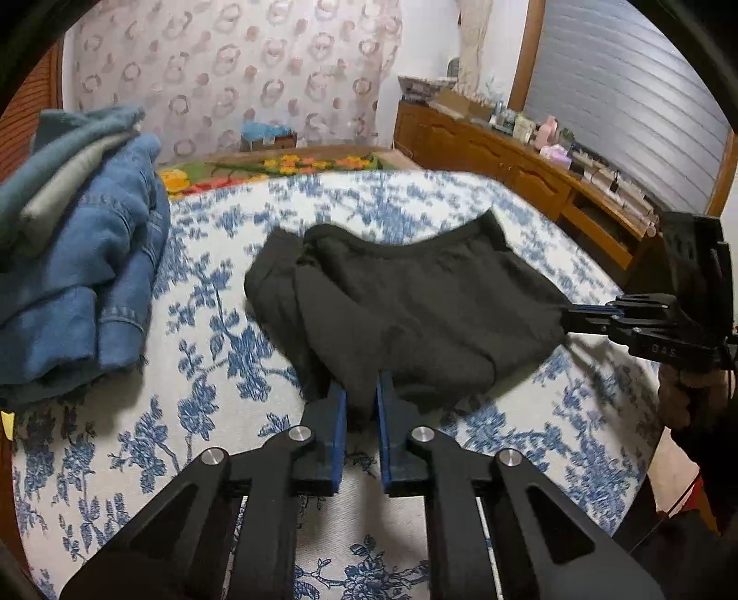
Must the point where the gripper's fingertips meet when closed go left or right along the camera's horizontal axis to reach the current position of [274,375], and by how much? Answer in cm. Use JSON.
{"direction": "left", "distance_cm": 4.8}

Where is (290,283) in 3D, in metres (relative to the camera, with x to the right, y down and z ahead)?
(-0.043, -0.016, 0.170)

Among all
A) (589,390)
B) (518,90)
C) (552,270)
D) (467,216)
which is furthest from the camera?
(518,90)

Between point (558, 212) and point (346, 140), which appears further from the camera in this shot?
point (346, 140)

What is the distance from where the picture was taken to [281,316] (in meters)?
0.16

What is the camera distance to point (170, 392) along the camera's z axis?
0.13 meters

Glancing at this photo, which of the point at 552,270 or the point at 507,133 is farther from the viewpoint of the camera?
the point at 507,133

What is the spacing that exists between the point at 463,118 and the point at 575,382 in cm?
176.0

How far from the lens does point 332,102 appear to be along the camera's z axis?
1546 mm

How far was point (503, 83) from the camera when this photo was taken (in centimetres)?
126.0

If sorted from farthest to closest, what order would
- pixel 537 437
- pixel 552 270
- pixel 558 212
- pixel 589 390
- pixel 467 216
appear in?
pixel 558 212 → pixel 467 216 → pixel 552 270 → pixel 589 390 → pixel 537 437

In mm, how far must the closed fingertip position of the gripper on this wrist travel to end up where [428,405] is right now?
37

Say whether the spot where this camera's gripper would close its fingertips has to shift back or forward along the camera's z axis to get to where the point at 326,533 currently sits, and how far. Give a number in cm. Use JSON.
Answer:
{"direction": "back", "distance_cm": 3.4}

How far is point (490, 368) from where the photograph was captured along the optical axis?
15.0cm

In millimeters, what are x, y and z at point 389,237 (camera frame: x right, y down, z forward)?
(25, -65, 253)

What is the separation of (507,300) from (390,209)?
6.44 inches

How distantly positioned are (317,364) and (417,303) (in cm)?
7.4

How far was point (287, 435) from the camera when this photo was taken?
0.240 ft

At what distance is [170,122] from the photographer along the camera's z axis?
1173 millimetres

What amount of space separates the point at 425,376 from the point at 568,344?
0.16 m

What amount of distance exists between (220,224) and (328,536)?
0.852 feet

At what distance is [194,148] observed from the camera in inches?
54.44

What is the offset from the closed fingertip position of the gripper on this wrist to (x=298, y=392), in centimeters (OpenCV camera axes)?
(-3.3, 0.9, 1.4)

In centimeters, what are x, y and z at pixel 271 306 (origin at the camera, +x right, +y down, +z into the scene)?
(-5.4, -0.2, 16.5)

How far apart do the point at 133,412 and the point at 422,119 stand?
2090 mm

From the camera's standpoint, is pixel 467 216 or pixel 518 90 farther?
pixel 518 90

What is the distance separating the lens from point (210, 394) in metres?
0.13
